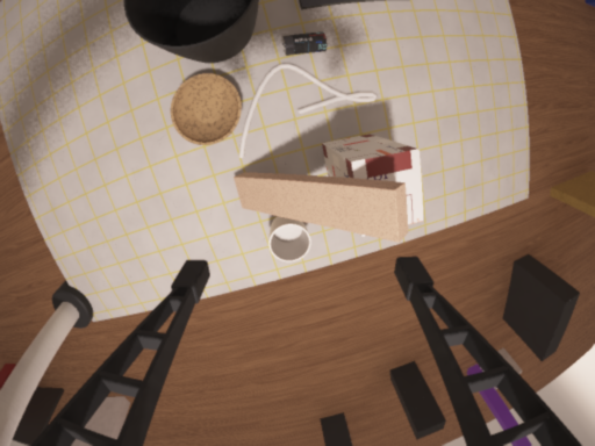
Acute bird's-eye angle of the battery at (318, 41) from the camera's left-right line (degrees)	9 degrees
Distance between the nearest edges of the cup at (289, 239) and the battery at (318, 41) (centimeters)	20.4cm
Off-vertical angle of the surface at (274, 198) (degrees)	38 degrees
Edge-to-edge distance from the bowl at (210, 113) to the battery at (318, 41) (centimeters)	7.3cm
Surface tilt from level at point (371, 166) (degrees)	0 degrees
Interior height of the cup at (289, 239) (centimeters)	4.7cm
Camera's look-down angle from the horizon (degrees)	67 degrees
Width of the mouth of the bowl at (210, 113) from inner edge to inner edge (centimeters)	8.0cm
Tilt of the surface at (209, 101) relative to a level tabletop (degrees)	2 degrees
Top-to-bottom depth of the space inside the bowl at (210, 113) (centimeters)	2.4cm
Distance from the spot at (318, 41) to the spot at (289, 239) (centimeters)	26.6cm
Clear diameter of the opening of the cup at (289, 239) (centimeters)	4.9cm
